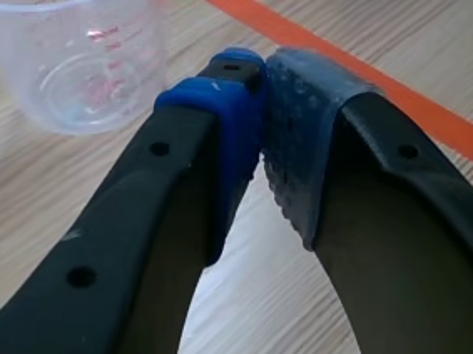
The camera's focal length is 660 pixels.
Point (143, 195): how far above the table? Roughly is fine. 6 inches
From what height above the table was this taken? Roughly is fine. 9 inches
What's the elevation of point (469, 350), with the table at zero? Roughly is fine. 6 inches
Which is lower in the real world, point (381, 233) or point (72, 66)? Point (72, 66)
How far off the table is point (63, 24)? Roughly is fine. 3 inches
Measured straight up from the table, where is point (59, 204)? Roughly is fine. 0 inches
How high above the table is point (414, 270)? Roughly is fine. 6 inches
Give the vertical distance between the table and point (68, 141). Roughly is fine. 0 inches
